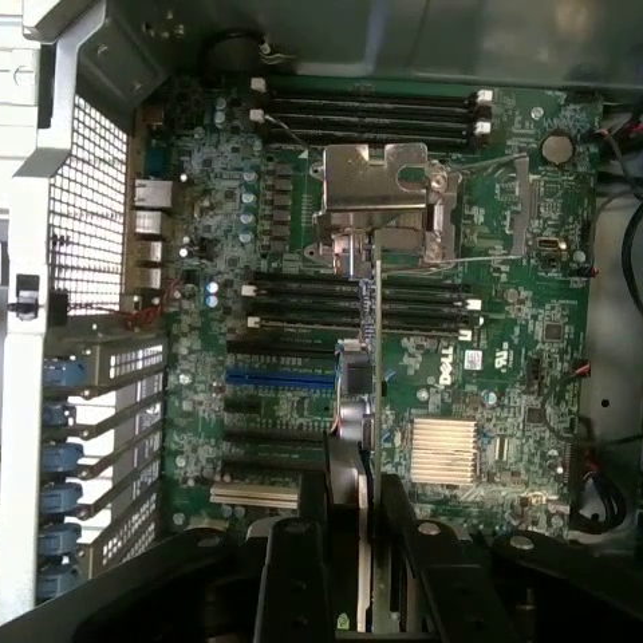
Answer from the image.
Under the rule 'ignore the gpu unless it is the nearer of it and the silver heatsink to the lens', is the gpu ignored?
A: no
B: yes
A
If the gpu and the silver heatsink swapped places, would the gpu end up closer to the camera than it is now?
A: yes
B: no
B
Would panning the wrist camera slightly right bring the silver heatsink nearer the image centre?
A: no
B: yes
B
